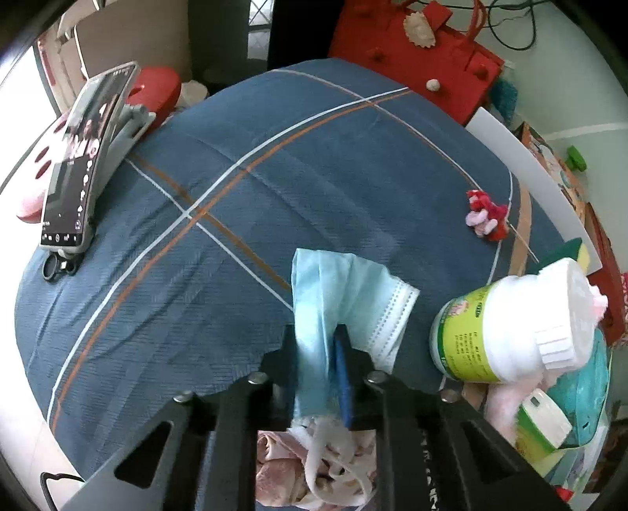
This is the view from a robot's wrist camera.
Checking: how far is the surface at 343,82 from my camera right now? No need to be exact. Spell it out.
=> Two hundred twenty-six millimetres.
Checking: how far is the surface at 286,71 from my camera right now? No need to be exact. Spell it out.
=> Two hundred twenty-five millimetres.
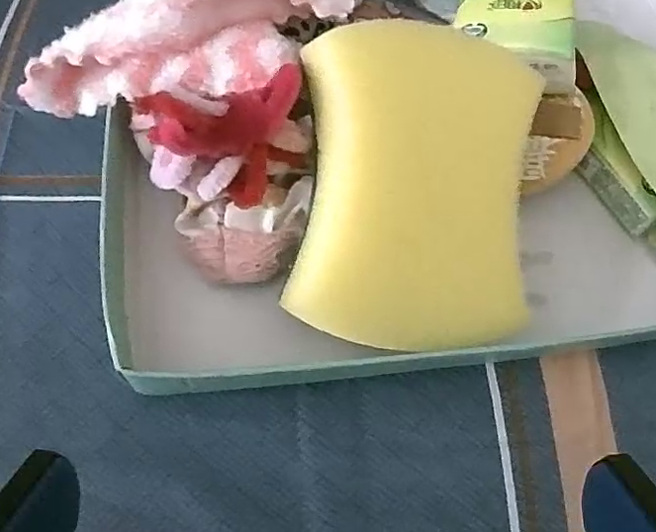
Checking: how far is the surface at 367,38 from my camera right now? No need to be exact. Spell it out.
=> One hundred sixty-nine millimetres.
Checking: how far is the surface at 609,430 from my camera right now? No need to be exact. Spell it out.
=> Two hundred two millimetres.
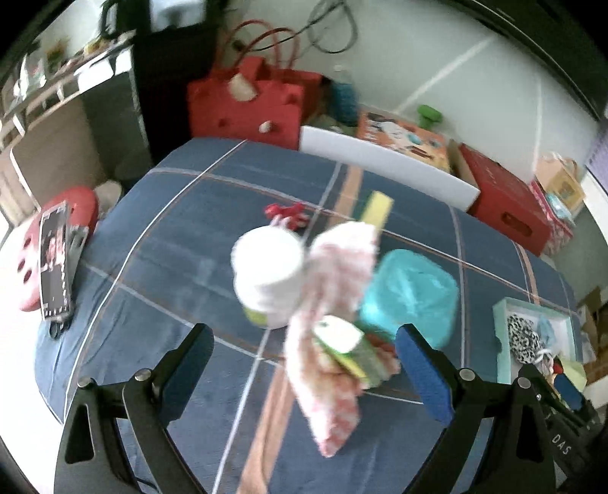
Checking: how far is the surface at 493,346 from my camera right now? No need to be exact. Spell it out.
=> Two hundred twenty-nine millimetres.
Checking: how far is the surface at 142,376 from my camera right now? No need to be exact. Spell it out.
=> Sixty-three millimetres.
